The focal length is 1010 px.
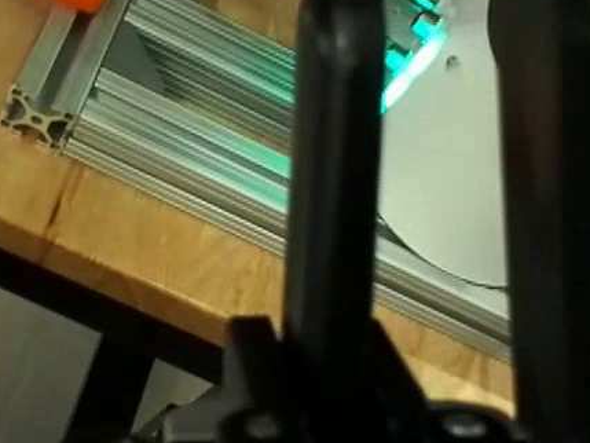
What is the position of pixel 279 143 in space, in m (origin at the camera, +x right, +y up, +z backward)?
(-0.010, 0.044, -0.582)

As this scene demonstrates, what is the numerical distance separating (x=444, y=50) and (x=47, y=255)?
0.23 meters

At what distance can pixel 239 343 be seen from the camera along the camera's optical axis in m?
0.16

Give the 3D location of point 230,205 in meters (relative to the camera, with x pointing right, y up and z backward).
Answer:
(-0.037, 0.009, -0.561)

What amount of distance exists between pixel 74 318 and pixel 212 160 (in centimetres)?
13.0

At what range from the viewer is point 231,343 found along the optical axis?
0.524ft

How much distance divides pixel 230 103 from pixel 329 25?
0.43m

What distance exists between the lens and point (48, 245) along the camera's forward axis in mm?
516

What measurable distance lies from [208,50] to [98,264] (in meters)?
0.14

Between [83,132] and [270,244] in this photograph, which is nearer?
[83,132]

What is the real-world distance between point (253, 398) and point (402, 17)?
0.52 meters

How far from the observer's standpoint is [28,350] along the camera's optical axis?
1.45 m

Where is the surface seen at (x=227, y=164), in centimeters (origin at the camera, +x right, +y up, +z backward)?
(-3.8, 3.1, -56.1)

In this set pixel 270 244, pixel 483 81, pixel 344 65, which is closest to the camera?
pixel 344 65

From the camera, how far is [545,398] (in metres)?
0.15

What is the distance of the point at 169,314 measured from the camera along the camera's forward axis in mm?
545

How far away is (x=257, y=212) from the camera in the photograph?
0.56 m

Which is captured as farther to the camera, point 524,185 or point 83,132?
point 83,132

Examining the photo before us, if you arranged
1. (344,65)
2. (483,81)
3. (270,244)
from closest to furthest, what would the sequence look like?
1. (344,65)
2. (483,81)
3. (270,244)

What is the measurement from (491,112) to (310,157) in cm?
36.9

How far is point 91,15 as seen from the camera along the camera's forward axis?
0.55 meters

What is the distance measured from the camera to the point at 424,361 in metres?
0.59
